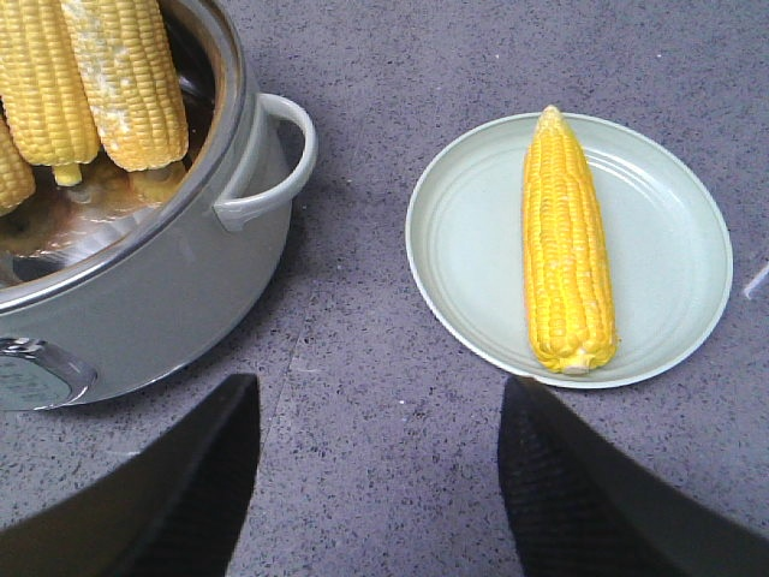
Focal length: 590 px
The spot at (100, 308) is 113 mm above the work surface.
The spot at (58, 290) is 132 mm above the work surface.
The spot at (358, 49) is 0 mm above the work surface.
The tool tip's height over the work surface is 229 mm.
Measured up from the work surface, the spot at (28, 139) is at 99 mm.
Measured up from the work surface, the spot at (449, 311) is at 19 mm.
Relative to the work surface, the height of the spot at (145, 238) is 134 mm.
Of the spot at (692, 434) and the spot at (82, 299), the spot at (82, 299) is higher.
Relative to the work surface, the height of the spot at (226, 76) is 136 mm.
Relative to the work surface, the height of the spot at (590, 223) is 53 mm.
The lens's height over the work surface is 349 mm.
